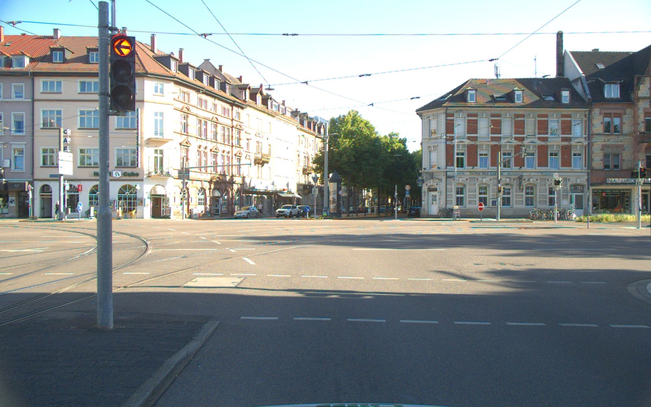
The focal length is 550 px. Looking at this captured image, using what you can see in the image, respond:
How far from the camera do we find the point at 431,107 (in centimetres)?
5879

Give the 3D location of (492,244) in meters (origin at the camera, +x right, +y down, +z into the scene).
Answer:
(5.60, 1.45, 19.00)

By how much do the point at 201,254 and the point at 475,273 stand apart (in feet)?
23.9

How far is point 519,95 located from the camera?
58255 mm

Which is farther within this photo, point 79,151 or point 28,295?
point 79,151

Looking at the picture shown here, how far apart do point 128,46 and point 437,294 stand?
5.86 m

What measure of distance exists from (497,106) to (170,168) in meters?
35.2

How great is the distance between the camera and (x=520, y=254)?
15.7 meters

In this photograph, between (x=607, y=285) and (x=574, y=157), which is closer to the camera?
(x=607, y=285)

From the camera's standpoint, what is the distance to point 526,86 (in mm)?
61505

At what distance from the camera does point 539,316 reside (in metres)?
7.48

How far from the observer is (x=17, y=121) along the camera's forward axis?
2249 inches

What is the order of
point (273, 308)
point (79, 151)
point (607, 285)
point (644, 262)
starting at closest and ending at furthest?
point (273, 308) < point (607, 285) < point (644, 262) < point (79, 151)

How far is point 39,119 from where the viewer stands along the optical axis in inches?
2243

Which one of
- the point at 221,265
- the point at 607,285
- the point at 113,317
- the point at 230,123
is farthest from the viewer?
the point at 230,123

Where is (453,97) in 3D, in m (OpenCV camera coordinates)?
(13.24, -10.57, 59.10)

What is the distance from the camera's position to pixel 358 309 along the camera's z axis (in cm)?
762

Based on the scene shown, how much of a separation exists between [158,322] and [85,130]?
56.3m

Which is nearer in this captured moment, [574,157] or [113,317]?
[113,317]

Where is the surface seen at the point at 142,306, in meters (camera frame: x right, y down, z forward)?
(-2.56, 1.38, 7.45)

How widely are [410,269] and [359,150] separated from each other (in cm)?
5712

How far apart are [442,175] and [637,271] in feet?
151

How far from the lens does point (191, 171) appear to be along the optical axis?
62621 mm
